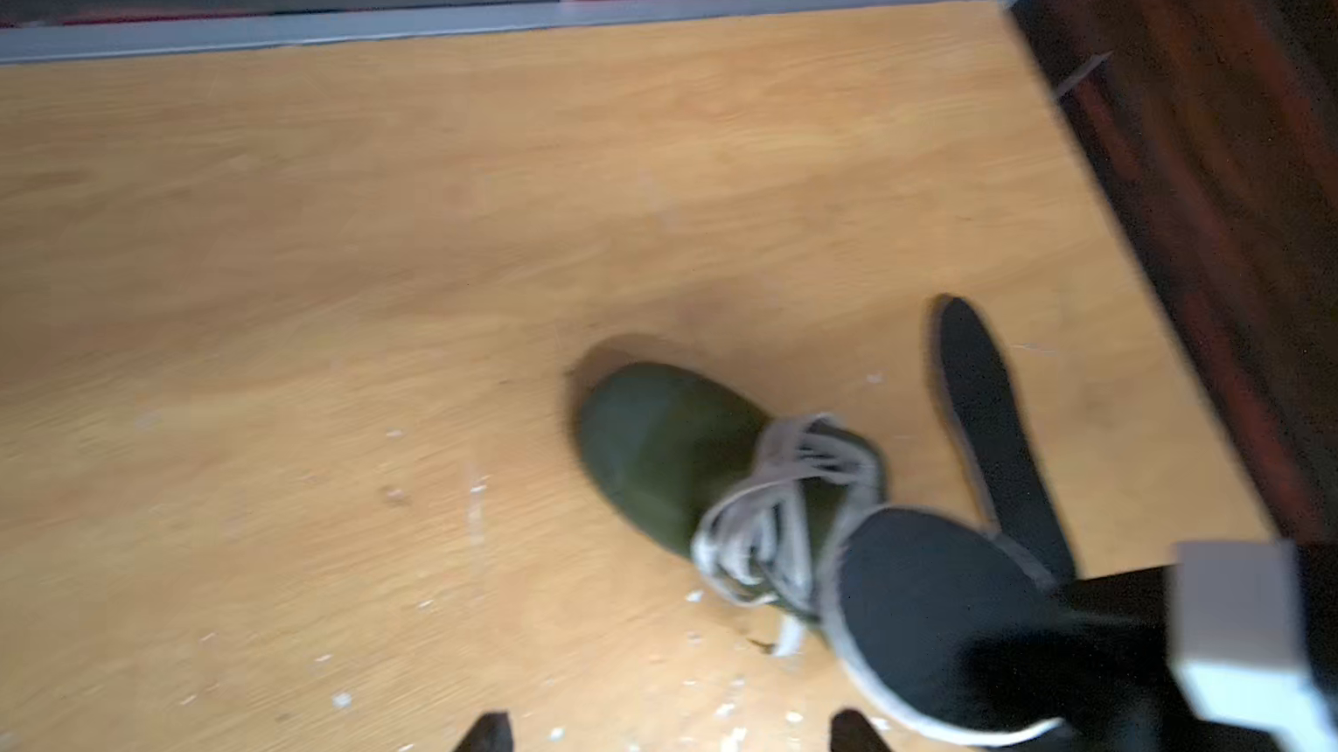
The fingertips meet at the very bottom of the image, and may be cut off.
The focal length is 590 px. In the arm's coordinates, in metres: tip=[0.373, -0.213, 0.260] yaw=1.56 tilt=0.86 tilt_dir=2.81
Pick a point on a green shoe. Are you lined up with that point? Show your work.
Green shoe: at (752, 491)
Going straight down, the gripper lands at: (494, 657)
Error right in the picture ≈ 0.110 m
Error up in the picture ≈ 0.074 m
Picture right, in the arm's axes = (cos(yaw), sin(yaw)) = (cos(1.56), sin(1.56)) = (0.011, 1.000)
Picture up, in the arm's axes = (-sin(yaw), cos(yaw)) = (-1.000, 0.011)
Move = error right * picture right + error up * picture up = 0.110 * (0.011, 1.000) + 0.074 * (-1.000, 0.011) = (-0.073, 0.111) m
Target = tip + move = (0.373, -0.213) + (-0.073, 0.111) = (0.300, -0.102) m
Length of the move = sqrt((-0.073)^2 + 0.111^2) = 0.133 m
Lined up (within 0.02 m)? 0.133 >= 0.02, so no
